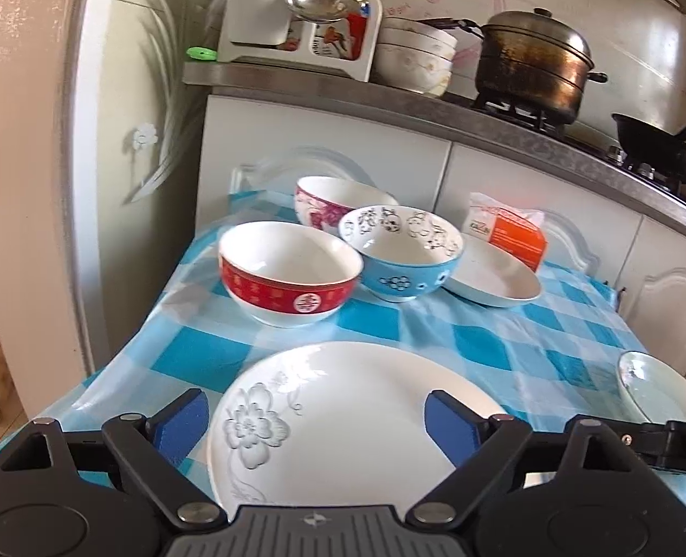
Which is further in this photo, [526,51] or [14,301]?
[526,51]

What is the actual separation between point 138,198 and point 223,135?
18.0 cm

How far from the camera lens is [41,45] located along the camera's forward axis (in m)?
0.314

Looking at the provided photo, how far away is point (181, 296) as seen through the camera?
1.013 feet

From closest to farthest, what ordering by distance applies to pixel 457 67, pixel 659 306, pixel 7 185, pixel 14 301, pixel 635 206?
pixel 7 185 → pixel 14 301 → pixel 635 206 → pixel 659 306 → pixel 457 67

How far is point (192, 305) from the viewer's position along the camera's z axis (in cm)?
30.3

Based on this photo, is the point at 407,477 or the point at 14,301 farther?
the point at 14,301

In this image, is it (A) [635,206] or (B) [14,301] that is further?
(A) [635,206]

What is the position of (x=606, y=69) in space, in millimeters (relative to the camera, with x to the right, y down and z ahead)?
(802, -638, 902)

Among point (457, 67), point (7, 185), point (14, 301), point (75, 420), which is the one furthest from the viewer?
point (457, 67)

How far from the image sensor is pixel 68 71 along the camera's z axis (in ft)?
1.086

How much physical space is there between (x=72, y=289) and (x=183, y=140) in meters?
0.350

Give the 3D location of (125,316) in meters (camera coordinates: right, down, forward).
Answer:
(-0.392, 0.066, 0.655)

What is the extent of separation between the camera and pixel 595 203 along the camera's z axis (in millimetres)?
596

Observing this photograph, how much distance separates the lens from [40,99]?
34.5 cm

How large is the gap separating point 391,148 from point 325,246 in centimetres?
31.3

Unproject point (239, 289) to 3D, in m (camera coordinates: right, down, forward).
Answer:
(-0.073, 0.007, 0.278)

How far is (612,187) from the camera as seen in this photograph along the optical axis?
554 millimetres

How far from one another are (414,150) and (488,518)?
23.51 inches

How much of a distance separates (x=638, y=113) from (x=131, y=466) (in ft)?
4.704

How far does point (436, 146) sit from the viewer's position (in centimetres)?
59.0

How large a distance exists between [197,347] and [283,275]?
0.108 m

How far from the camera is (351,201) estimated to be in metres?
0.528
